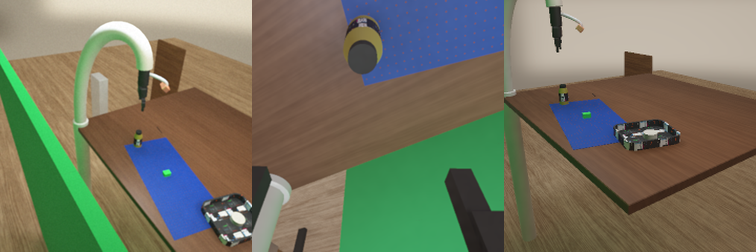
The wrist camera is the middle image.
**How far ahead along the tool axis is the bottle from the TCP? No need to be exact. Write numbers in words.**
Six inches

